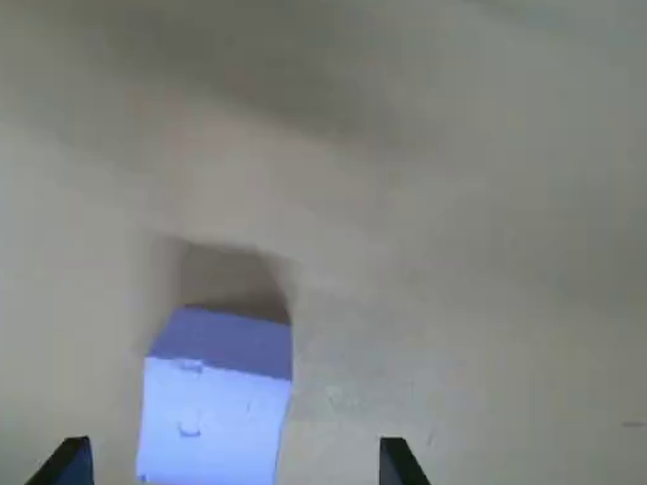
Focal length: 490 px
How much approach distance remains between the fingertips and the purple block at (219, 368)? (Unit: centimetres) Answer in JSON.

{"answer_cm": 2.7}

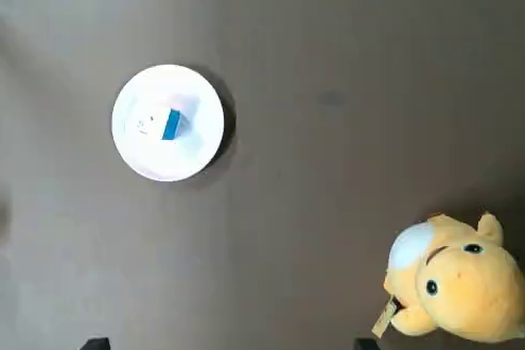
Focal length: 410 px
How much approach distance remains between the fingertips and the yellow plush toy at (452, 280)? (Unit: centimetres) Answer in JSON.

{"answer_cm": 26.9}

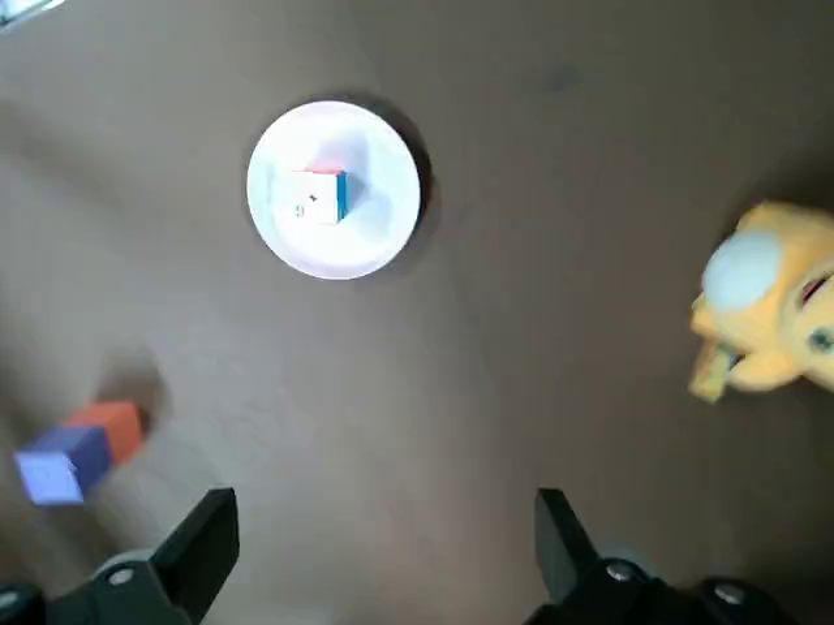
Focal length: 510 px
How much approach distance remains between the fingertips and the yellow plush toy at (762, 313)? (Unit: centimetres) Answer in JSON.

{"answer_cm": 30.9}

